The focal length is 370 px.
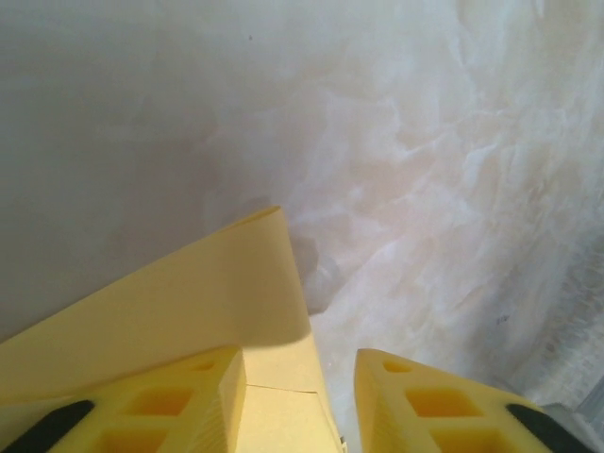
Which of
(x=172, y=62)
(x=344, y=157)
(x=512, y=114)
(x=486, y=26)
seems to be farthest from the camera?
(x=512, y=114)

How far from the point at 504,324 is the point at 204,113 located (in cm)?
20.0

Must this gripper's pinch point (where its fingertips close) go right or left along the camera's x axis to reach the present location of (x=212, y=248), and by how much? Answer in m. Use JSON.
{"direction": "left", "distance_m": 0.018}

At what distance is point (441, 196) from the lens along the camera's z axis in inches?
5.10

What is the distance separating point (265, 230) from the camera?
3.39 inches

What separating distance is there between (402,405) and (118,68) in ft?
0.245

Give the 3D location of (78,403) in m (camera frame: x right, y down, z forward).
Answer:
(-0.037, 0.030, 0.063)

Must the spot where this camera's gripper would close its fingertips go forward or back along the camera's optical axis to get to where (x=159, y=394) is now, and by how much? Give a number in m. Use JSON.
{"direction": "back", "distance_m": 0.022}

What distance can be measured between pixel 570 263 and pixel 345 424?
0.206 m

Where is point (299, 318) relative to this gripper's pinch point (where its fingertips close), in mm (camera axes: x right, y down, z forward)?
(0, -11, 6)

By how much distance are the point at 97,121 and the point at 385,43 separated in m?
0.071

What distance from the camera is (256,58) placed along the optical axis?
0.075 metres

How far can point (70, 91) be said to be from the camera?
5.8 cm

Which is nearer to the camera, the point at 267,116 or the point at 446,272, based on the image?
the point at 267,116

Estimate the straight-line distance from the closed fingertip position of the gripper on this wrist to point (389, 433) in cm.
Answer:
3.2

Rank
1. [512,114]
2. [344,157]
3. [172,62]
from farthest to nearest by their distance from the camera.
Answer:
[512,114], [344,157], [172,62]

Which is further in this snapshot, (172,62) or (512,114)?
(512,114)

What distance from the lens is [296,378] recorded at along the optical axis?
0.106 m

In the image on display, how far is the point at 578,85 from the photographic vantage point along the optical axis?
0.174m

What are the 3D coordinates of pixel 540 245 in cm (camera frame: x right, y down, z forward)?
(13.5, 0.9, 20.3)

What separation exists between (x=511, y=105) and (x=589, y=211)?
152 mm

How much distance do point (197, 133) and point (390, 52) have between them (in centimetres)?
5.7

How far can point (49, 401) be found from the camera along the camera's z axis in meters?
0.066

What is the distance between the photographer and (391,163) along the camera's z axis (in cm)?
10.8

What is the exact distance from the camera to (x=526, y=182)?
169 mm

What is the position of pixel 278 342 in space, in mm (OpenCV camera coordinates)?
(-4, 29, 96)

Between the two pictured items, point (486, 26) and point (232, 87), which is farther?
point (486, 26)
